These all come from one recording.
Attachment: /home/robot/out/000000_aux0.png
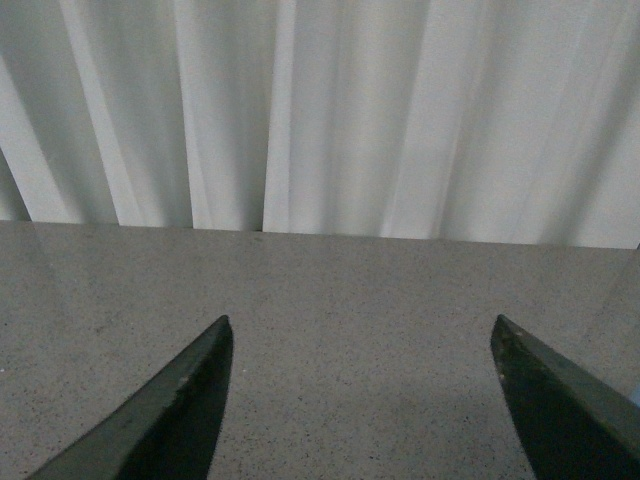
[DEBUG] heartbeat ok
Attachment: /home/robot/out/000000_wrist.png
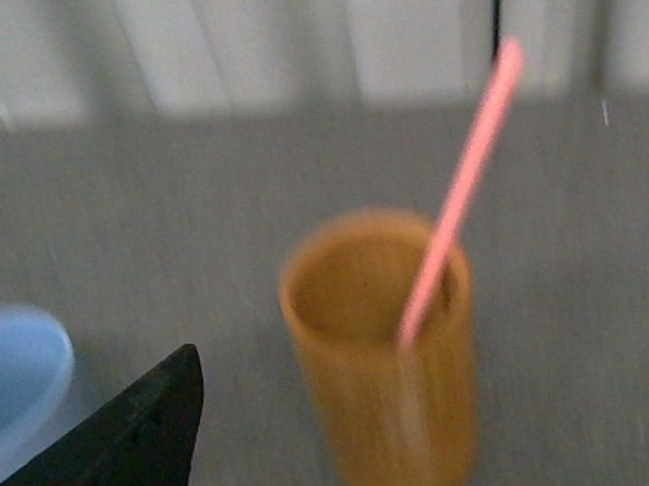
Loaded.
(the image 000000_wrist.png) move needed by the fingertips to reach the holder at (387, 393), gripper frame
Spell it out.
left by one inch / down by five inches / forward by five inches

